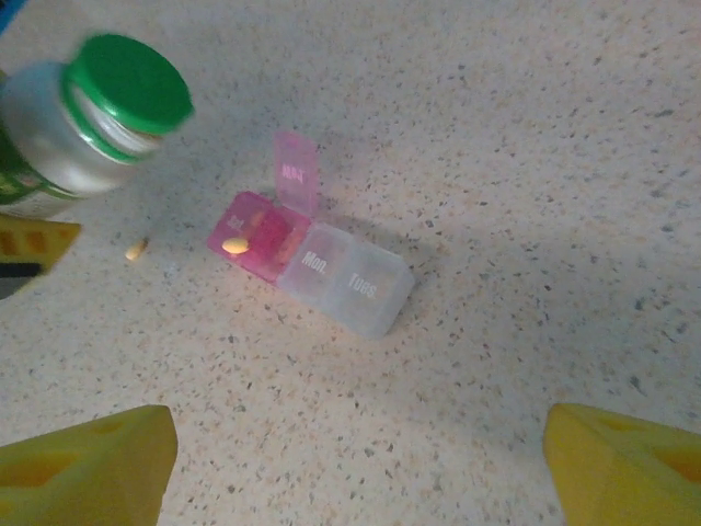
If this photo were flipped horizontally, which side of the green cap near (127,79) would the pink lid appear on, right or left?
left
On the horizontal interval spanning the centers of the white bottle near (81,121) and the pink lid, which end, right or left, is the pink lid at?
right
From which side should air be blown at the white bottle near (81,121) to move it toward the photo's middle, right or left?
left
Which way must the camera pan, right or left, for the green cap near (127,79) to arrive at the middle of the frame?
left
